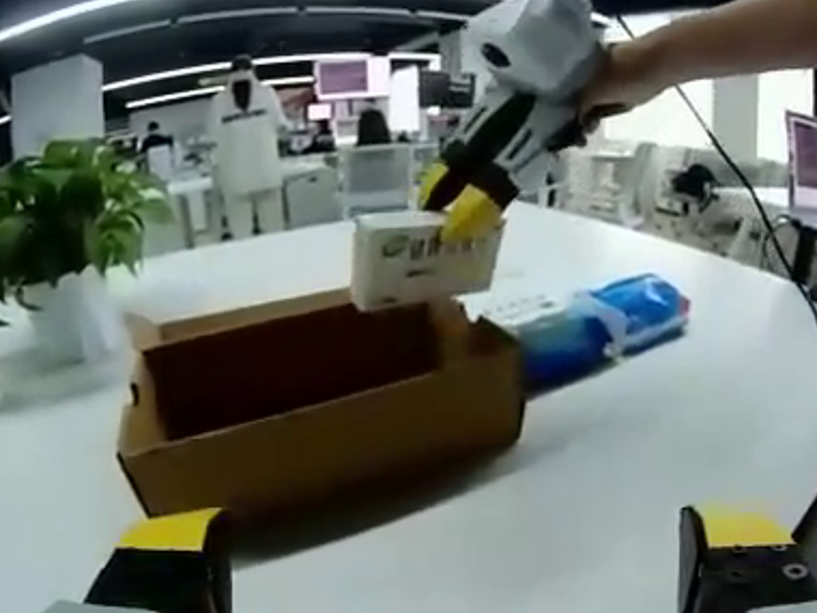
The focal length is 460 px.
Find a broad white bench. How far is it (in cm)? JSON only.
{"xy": [452, 573], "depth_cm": 24.9}
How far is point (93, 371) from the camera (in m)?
0.47
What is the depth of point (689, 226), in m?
4.18
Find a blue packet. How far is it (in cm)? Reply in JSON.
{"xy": [613, 319], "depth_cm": 48.2}
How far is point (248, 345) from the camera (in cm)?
37.7
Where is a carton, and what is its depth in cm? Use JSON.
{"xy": [422, 259], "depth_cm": 31.8}
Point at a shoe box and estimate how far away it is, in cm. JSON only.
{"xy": [323, 411], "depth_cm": 26.7}
